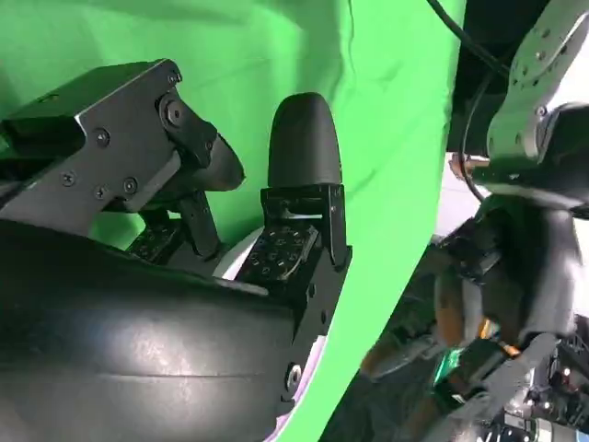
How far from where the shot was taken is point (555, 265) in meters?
0.19
